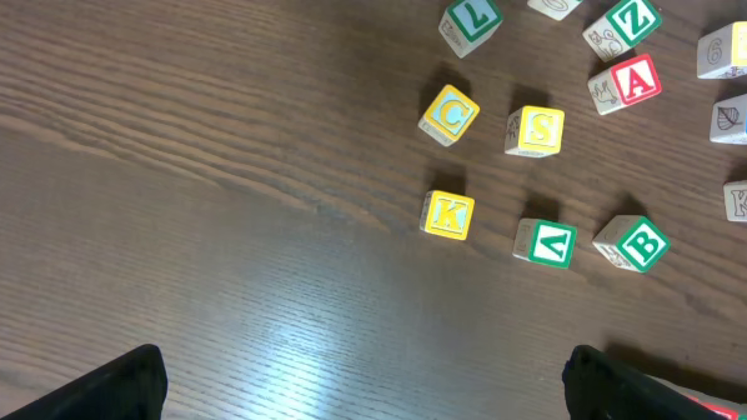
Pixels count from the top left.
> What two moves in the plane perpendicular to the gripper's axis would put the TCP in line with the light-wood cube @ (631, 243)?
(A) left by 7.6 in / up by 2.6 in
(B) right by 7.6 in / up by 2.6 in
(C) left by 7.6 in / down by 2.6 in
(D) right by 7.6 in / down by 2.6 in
(D)
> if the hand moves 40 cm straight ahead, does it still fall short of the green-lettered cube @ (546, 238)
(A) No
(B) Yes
(A)
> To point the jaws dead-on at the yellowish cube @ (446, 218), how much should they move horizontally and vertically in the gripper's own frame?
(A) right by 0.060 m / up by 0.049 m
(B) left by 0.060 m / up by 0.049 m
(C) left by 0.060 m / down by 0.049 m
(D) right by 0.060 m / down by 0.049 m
(D)
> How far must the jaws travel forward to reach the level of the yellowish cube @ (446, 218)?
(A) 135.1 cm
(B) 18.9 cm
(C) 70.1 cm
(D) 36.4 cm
(B)
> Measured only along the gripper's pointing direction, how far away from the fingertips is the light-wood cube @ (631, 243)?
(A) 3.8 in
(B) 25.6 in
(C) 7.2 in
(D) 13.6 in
(C)
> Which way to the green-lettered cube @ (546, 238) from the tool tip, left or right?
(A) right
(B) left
(A)
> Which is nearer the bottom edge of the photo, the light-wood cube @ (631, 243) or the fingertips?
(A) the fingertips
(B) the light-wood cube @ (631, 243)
(A)
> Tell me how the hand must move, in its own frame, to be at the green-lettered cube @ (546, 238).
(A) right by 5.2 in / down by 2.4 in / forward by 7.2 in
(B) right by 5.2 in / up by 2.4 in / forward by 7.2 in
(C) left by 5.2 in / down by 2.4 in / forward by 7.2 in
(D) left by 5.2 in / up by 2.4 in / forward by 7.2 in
(A)
